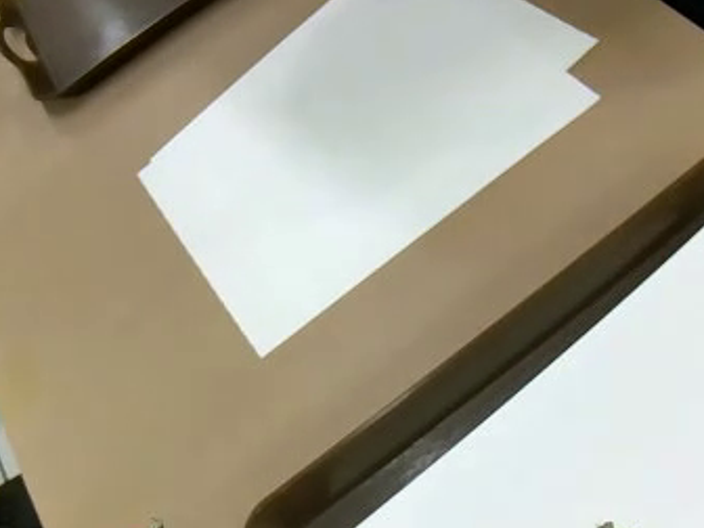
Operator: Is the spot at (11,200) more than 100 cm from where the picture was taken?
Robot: No
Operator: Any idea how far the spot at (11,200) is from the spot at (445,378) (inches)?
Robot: 17.2 in
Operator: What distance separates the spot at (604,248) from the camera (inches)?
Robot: 16.8 in
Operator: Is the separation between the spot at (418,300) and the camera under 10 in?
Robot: No
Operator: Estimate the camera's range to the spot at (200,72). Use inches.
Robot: 25.0 in
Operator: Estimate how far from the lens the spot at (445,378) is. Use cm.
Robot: 42.1 cm
